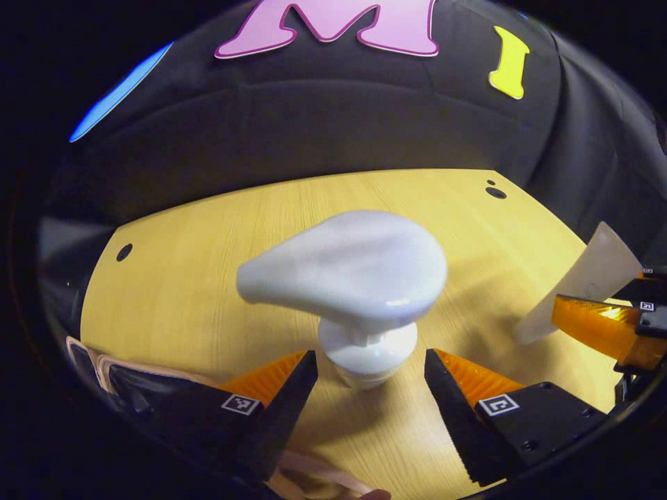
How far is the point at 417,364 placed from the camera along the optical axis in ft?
0.60

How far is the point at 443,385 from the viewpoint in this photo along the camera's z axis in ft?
0.29

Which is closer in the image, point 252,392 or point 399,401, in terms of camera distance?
point 252,392

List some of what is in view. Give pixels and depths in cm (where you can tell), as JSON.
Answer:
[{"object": "wooden table", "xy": [206, 278], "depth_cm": 28.5}, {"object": "tube", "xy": [588, 278]}, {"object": "white pump bottle", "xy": [351, 278]}]

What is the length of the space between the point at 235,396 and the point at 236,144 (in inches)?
16.06

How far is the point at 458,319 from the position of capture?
21.1cm

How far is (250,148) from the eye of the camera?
34.7cm

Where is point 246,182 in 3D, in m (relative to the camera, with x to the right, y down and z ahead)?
(-0.183, -0.154, 0.412)

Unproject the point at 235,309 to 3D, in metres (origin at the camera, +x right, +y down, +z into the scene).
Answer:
(-0.124, 0.080, 0.247)

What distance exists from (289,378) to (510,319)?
0.26 meters

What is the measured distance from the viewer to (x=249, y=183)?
16.39 inches

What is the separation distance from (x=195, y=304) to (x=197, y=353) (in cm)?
7.8

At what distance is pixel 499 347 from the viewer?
0.582 ft

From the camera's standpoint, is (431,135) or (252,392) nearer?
(252,392)

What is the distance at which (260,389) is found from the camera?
3.37 inches

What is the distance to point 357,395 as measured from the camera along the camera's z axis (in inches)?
6.62

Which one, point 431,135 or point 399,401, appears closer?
point 399,401

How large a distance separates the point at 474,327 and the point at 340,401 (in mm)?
171
